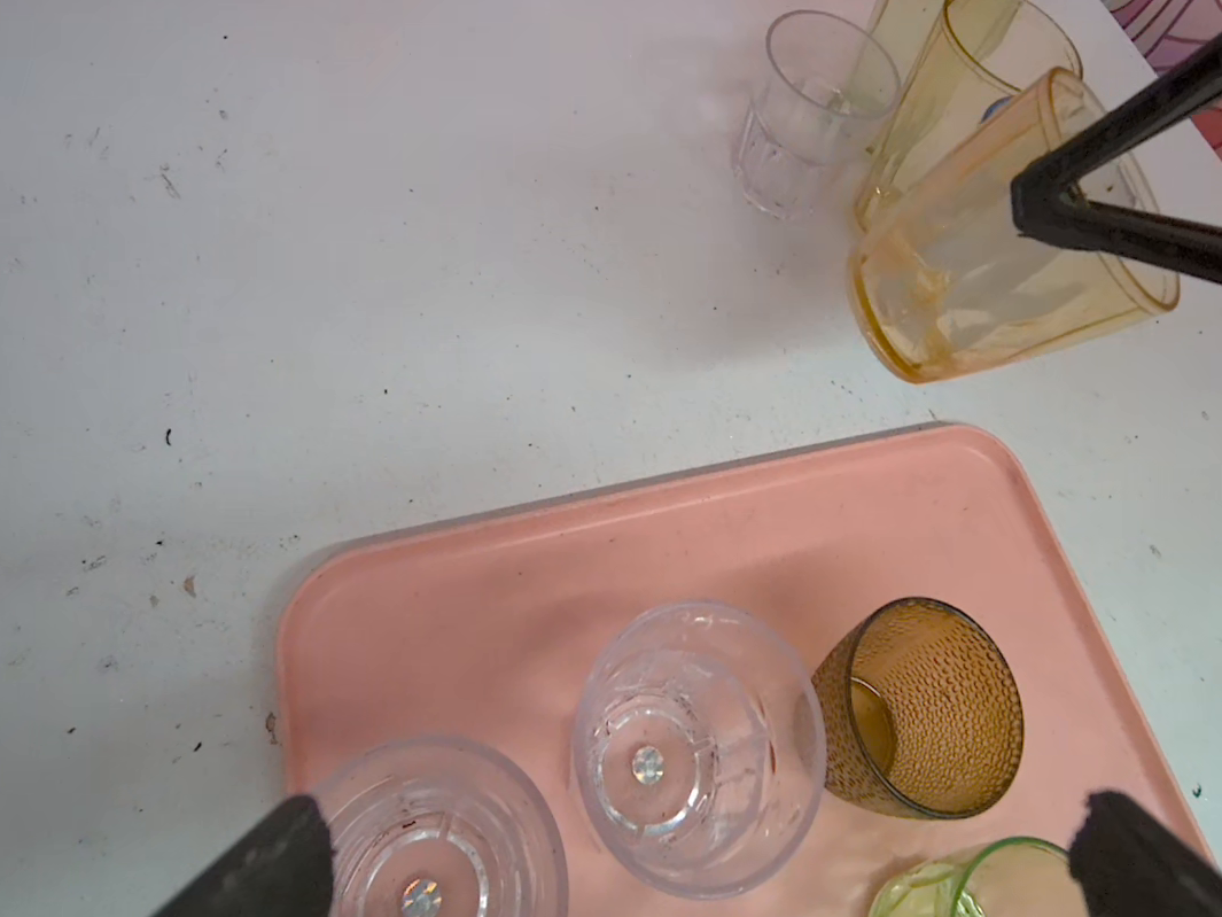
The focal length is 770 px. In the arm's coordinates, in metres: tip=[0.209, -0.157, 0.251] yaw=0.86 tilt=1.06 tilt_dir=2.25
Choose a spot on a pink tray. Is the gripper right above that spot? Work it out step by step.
Pink tray: at (485, 606)
Going straight down, the gripper lands at: (530, 899)
Error right in the picture: about -0.021 m
Error up in the picture: about 0.104 m
Picture right, in the arm's axes = (cos(yaw), sin(yaw)) = (cos(0.86), sin(0.86)) = (0.652, 0.758)
Picture up, in the arm's axes = (-sin(yaw), cos(yaw)) = (-0.758, 0.652)
Move = error right * picture right + error up * picture up = -0.021 * (0.652, 0.758) + 0.104 * (-0.758, 0.652) = (-0.093, 0.052) m
New position = tip + move = (0.209, -0.157) + (-0.093, 0.052) = (0.116, -0.105) m
Length of the move = sqrt((-0.093)^2 + 0.052^2) = 0.107 m
Lined up (within 0.02 m)? 0.107 >= 0.02, so no
